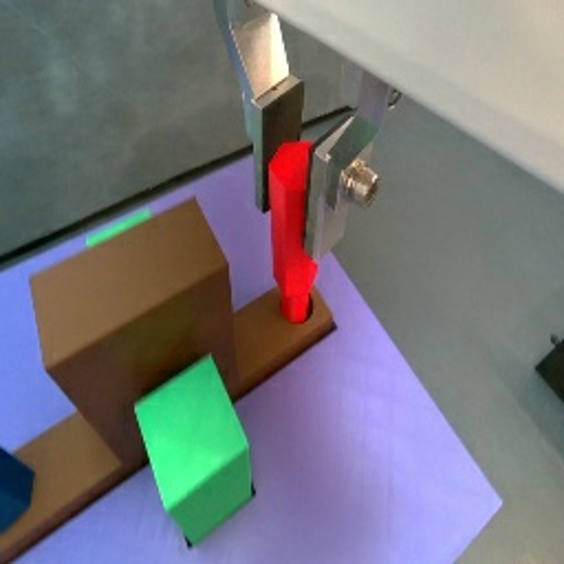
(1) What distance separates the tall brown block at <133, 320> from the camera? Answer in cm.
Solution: 10.8 cm
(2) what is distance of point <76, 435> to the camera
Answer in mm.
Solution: 159 mm
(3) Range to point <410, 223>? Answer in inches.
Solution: 12.7 in
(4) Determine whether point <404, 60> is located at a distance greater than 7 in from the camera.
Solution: no
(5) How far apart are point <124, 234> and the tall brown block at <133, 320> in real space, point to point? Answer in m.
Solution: 0.028 m
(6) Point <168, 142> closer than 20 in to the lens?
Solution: yes
